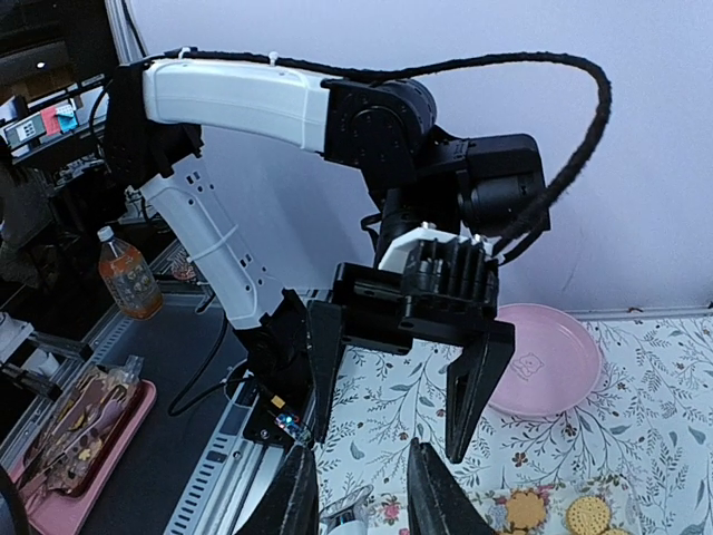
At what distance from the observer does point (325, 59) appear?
46.1 cm

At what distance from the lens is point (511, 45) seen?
0.392 meters

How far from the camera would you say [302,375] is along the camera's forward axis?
1.591 feet

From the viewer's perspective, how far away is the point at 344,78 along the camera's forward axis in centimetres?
23.9

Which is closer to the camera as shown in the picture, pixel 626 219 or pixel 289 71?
pixel 289 71

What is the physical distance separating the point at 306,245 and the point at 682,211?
639 mm

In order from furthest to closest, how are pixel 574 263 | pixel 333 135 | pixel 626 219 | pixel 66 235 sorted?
pixel 66 235, pixel 574 263, pixel 626 219, pixel 333 135

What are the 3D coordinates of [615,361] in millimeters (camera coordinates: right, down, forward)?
(364, 136, 439)

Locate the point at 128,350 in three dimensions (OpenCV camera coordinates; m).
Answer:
(-0.441, 0.165, 0.628)

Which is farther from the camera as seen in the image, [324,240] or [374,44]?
[324,240]

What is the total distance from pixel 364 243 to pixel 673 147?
0.517 m

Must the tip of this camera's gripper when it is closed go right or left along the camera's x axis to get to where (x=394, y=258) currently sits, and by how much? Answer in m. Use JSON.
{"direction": "right", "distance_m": 0.021}

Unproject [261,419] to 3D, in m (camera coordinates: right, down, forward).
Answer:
(-0.127, 0.204, 0.462)

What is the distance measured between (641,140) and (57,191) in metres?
3.613

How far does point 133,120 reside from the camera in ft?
0.913

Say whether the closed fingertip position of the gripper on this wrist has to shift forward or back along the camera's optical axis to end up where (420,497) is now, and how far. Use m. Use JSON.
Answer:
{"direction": "back", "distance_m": 0.019}

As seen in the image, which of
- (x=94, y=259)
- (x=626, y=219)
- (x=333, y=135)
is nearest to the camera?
(x=333, y=135)

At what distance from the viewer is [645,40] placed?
33.1 cm

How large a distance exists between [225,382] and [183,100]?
1.342ft

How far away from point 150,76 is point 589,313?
2.269 ft

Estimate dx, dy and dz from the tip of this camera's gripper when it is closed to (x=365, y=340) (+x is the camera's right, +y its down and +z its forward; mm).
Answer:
(4, -2, 157)

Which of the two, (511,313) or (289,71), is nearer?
(289,71)

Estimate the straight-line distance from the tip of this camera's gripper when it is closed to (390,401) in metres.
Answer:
0.400

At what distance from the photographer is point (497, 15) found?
37.4 cm

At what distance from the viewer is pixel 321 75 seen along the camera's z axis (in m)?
0.240

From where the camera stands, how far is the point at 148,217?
3.726 feet

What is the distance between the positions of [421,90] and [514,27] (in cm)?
25.4
